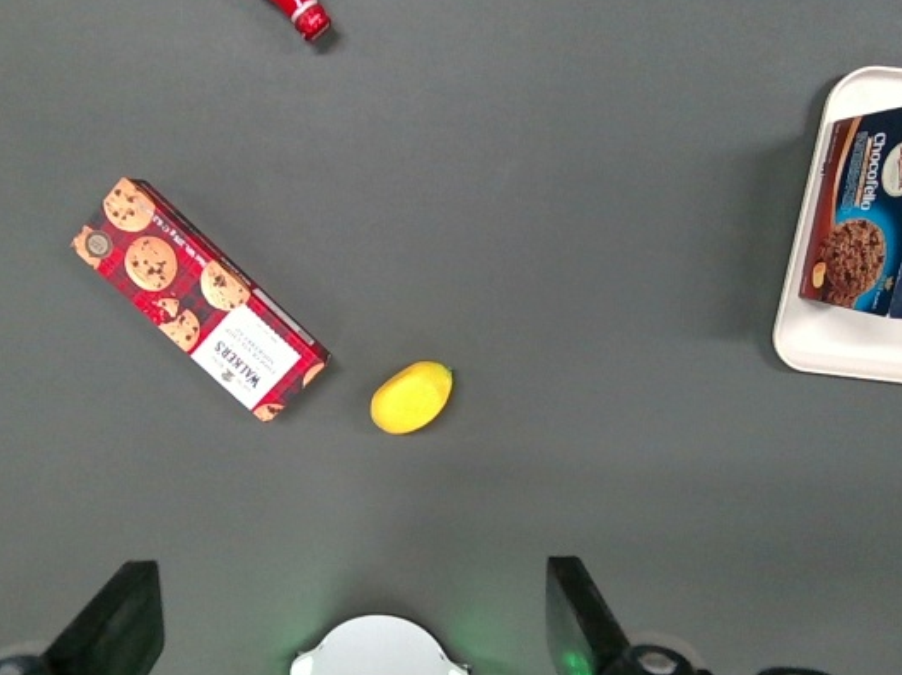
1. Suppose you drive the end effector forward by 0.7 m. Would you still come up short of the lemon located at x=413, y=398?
No.
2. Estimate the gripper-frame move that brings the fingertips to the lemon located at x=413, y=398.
Right by 0.029 m, down by 0.061 m, forward by 0.417 m.
